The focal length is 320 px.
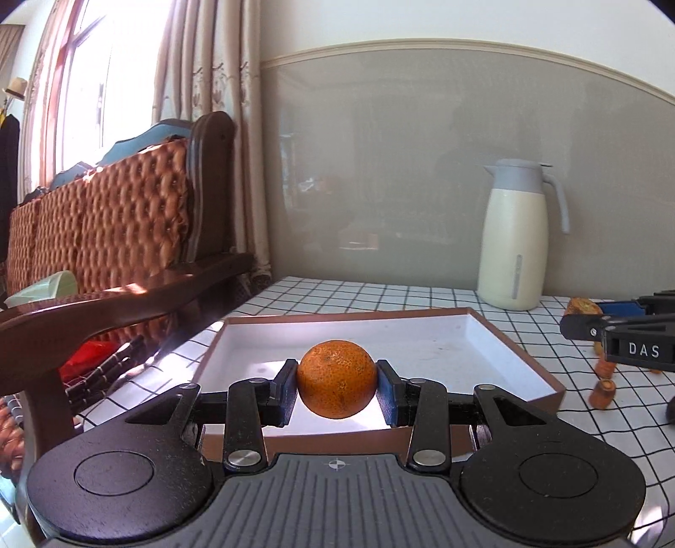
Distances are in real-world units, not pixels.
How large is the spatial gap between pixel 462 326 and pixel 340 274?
382 mm

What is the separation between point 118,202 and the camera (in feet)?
2.113

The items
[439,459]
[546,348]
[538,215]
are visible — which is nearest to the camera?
[439,459]

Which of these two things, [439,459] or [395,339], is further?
[395,339]

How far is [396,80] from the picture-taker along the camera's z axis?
57.7 centimetres

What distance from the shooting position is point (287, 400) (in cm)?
10.8

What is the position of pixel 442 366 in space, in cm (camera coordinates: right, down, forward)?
(12.5, 9.0, 35.7)

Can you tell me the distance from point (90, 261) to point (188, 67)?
0.595 m

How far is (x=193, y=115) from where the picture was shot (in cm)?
64.7

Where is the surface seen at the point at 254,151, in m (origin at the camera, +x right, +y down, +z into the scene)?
(-0.197, -0.332, 0.674)

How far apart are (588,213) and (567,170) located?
0.108 m

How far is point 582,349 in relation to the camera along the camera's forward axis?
0.366m

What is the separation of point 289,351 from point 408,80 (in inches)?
23.97

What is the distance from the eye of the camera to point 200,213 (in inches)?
23.63

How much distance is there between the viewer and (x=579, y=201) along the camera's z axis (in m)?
0.530

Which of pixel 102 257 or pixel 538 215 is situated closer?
pixel 538 215

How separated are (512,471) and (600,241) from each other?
30.08 inches

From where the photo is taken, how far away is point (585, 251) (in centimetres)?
55.5

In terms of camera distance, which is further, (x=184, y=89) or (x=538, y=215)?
(x=184, y=89)

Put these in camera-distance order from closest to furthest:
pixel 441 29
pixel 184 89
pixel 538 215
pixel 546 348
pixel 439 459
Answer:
pixel 439 459
pixel 546 348
pixel 538 215
pixel 441 29
pixel 184 89

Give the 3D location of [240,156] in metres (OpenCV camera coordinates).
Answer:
(-0.232, -0.321, 0.675)

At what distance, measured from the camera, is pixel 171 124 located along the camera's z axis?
0.640 metres

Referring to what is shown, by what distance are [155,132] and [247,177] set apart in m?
0.303
